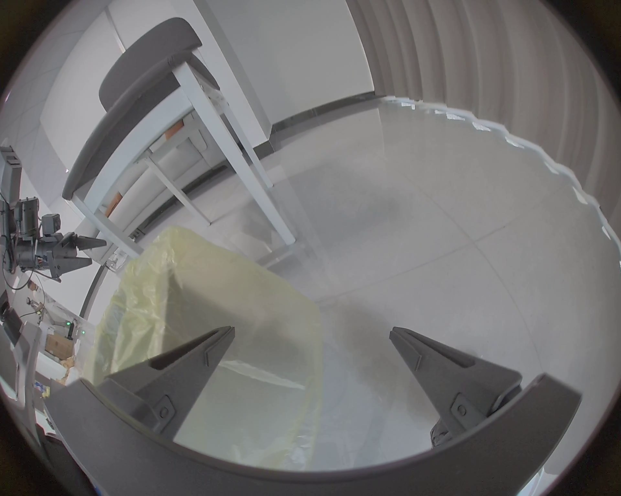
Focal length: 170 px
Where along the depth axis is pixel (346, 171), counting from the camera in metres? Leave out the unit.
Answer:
0.545
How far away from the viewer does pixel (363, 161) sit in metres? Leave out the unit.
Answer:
0.554
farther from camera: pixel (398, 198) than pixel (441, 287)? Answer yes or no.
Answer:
Yes
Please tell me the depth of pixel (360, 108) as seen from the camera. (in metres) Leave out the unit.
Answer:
1.182
